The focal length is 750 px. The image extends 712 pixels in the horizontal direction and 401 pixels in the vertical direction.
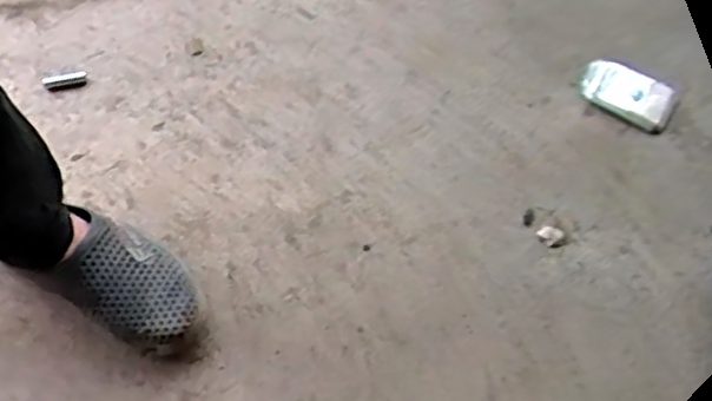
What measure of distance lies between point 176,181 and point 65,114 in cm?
17.4

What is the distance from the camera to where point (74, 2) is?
0.96 metres

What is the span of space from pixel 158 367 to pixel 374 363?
0.728 feet

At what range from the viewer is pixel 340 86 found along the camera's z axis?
91.6 centimetres

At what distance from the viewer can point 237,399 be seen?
76.0 cm

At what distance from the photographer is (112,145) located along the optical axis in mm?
892

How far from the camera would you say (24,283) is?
31.73 inches

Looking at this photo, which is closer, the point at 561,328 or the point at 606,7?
the point at 561,328

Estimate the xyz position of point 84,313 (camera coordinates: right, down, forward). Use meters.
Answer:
(-0.285, 0.118, 0.782)

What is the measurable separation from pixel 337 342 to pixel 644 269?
33.5 cm

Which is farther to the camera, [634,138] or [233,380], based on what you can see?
[634,138]

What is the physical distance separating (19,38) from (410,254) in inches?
22.44

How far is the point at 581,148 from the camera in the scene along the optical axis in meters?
0.86

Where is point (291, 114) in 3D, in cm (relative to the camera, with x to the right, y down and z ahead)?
(-7.9, -10.5, 91.3)

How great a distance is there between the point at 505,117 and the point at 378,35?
0.632ft

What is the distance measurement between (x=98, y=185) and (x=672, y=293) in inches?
25.48

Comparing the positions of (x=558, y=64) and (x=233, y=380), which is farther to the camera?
(x=558, y=64)

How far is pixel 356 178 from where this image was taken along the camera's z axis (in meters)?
0.85

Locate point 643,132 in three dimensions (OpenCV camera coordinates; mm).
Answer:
(334, -79, 870)

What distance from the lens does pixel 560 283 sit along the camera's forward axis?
799mm

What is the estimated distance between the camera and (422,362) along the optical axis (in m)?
0.78
